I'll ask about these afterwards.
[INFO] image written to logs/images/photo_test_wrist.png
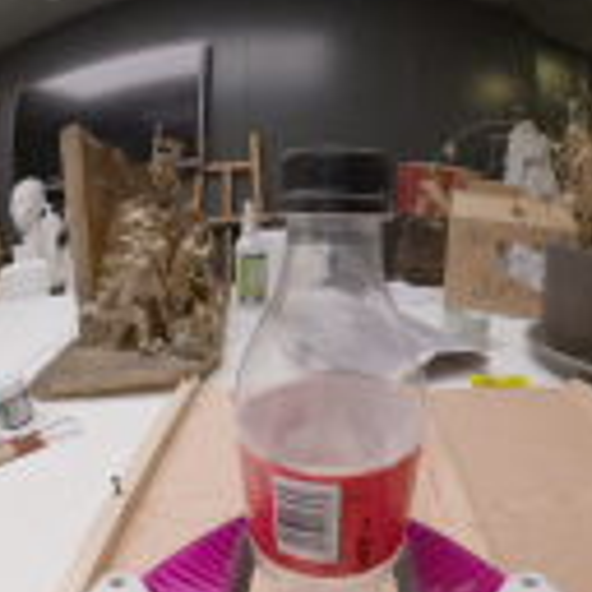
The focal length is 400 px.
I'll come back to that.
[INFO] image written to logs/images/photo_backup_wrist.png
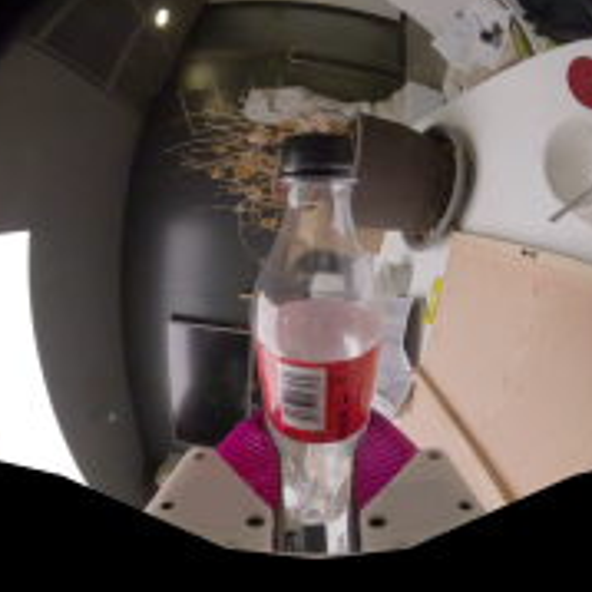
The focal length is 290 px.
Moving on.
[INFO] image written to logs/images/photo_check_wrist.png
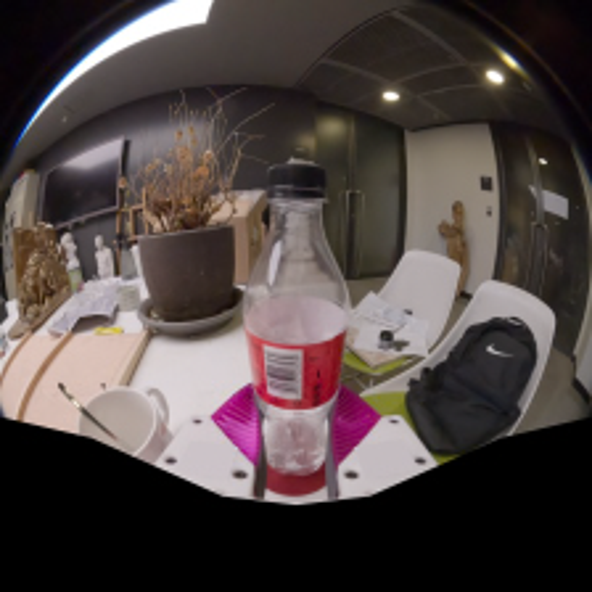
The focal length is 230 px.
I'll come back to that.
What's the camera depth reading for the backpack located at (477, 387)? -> Around 1.3 feet.
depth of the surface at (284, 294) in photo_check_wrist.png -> Around 0.3 feet.
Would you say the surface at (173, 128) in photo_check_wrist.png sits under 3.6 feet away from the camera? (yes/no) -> No.
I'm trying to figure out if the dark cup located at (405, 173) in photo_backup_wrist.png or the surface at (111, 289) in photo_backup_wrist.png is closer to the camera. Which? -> The dark cup located at (405, 173) in photo_backup_wrist.png.
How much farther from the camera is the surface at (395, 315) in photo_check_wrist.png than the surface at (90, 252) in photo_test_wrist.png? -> 1.5 feet.
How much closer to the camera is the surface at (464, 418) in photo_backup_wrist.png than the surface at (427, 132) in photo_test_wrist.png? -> 6.7 feet.
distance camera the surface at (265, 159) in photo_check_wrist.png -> Around 7.4 feet.
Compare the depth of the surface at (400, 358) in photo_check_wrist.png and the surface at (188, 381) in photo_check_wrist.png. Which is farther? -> The surface at (400, 358) in photo_check_wrist.png.
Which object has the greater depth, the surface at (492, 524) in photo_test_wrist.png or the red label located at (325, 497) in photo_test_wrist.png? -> The surface at (492, 524) in photo_test_wrist.png.
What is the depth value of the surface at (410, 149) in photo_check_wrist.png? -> Around 9.9 feet.
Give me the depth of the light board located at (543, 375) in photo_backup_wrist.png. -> Around 0.7 feet.
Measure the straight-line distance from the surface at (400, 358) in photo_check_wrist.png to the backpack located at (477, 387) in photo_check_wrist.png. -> Around 1.2 feet.
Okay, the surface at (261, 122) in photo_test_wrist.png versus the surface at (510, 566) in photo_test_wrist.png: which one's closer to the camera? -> The surface at (510, 566) in photo_test_wrist.png.
